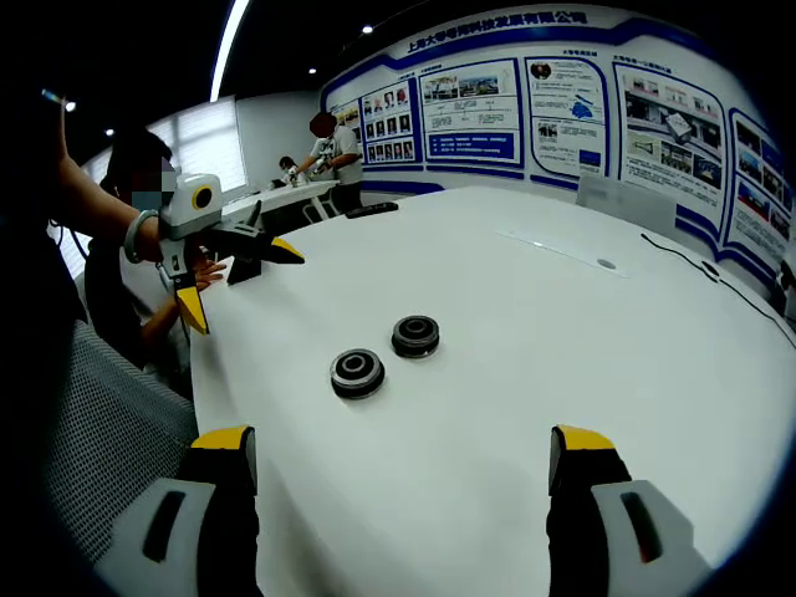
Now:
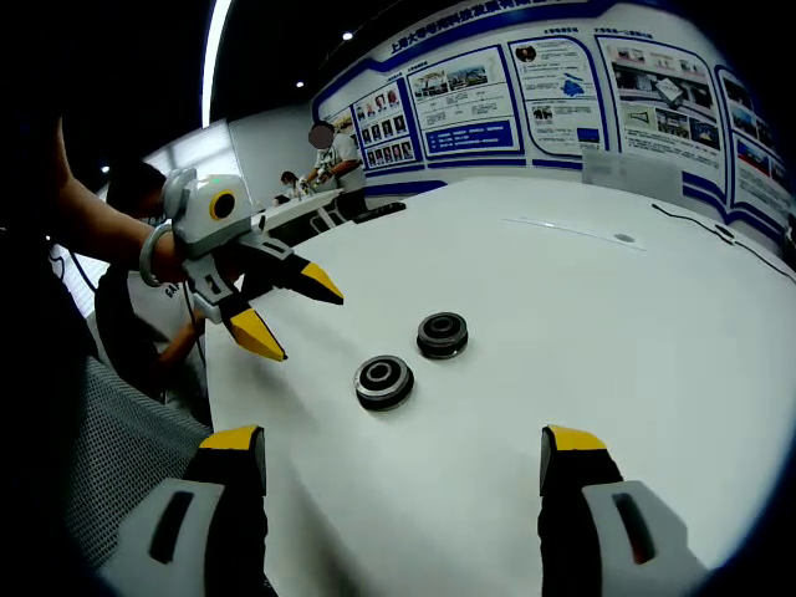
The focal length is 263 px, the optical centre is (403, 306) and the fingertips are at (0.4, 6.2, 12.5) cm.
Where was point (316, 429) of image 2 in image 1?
[290, 410]
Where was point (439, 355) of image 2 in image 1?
[411, 354]
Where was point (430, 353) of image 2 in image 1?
[403, 352]
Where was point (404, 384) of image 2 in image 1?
[375, 376]
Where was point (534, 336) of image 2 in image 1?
[503, 346]
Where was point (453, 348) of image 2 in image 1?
[424, 349]
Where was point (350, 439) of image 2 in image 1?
[322, 423]
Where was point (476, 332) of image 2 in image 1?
[449, 337]
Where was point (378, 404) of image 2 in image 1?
[350, 393]
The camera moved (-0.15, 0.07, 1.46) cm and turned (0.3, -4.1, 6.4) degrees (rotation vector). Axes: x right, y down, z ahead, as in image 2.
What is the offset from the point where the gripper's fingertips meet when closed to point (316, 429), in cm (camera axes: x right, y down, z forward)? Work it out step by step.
In image 1: (290, 410)
Lens distortion: too large to triangulate
Depth by eye ~ 17.6 cm
Right of the camera ~ -6.5 cm
Down from the camera ~ 9.3 cm
From the fingertips = (right, down, depth) - fingertips = (-6.5, 9.3, 17.6) - (0.4, 6.2, 12.5) = (-6.9, 3.1, 5.1) cm
Between the fingers? no
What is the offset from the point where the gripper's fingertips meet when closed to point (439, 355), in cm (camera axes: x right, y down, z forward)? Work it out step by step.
In image 1: (411, 354)
Lens distortion: small
Without the rotation = (411, 354) rotated by (-0.3, 4.1, -6.4) degrees = (435, 353)
Shift in x = 435 - 439 = -4 px, too small to triangulate
Depth by eye ~ 21.1 cm
Right of the camera = (x - centre x) * depth / focal length = (439 - 403) * 21.1 / 263 = 2.9 cm
Down from the camera = (y - centre y) * depth / focal length = (355 - 306) * 21.1 / 263 = 3.9 cm
From the fingertips = (right, down, depth) - fingertips = (2.9, 3.9, 21.1) - (0.4, 6.2, 12.5) = (2.5, -2.3, 8.6) cm
Between the fingers? no
